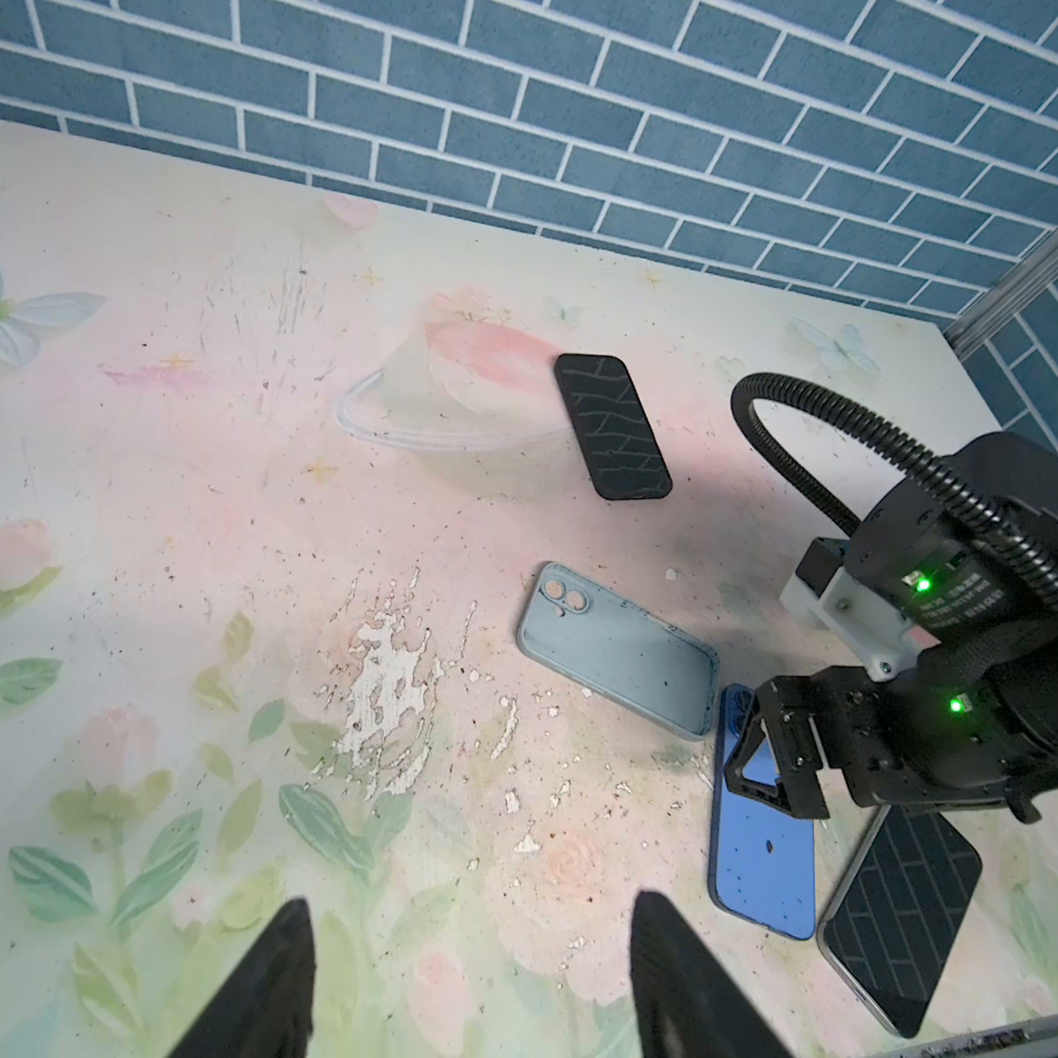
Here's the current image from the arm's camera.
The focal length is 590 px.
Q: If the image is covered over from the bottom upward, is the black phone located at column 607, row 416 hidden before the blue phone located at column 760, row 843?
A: No
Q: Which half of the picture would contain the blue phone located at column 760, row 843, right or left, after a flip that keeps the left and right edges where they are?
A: Right
